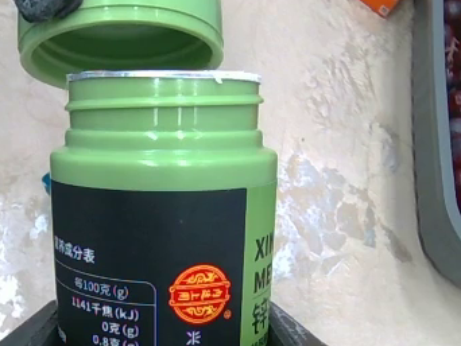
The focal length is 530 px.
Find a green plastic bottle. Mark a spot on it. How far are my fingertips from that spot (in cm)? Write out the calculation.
Where the fingertips would meet: at (164, 312), depth ≈ 14.9 cm
Green plastic bottle: at (163, 173), depth ≈ 9.4 cm
Ahead = object depth - fingertip depth = 9.4 - 14.9 = -5.5 cm
Right of the fingertips ≈ 0.0 cm
Down from the fingertips ≈ -3.1 cm
Straight-line distance = √(ahead² + right² + down²) = √((-5.5)² + 0.0² + (-3.1)²) = 6.3 cm
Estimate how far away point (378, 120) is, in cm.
42.8
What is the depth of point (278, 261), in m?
0.38
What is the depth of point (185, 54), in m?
0.13
